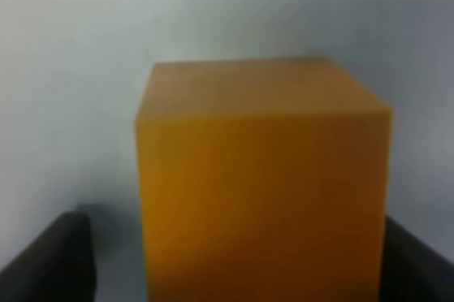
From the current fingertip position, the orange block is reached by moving 0.009 meters right, 0.034 meters up and 0.024 meters back.
